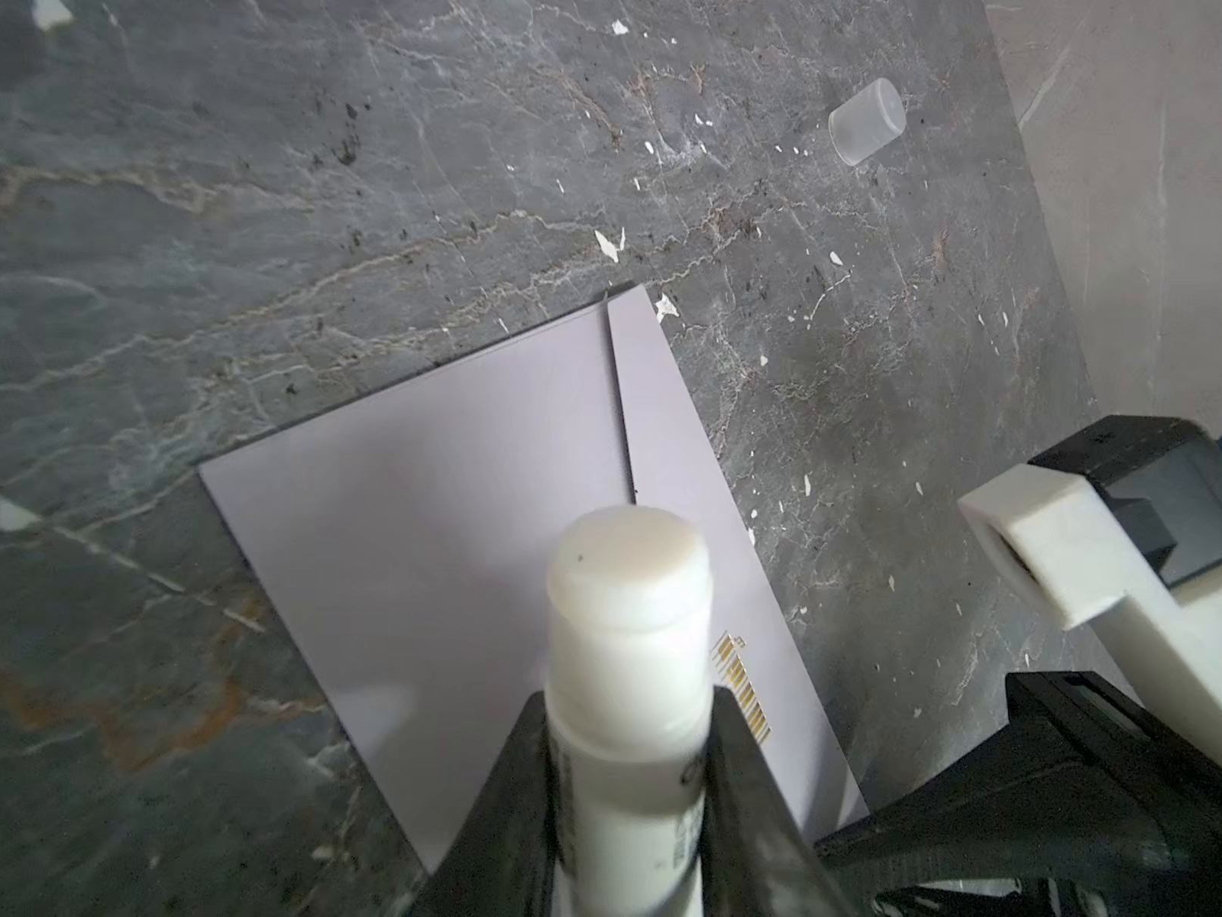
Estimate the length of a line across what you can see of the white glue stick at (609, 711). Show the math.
Real size ≈ 2.2 cm
Edges: (547, 711), (710, 711)
Size in pixels = 710 − 547 = 163 px
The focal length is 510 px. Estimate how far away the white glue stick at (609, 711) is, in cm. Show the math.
Distance from the camera = focal length × real size / size in pixels = 510 × 2.2 / 163 = 6.9 cm
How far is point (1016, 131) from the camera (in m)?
0.463
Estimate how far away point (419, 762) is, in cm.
9.8
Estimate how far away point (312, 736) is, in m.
0.090
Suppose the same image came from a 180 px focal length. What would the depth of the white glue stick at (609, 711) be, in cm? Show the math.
Distance from the camera = focal length × real size / size in pixels = 180 × 2.2 / 163 = 2.4 cm
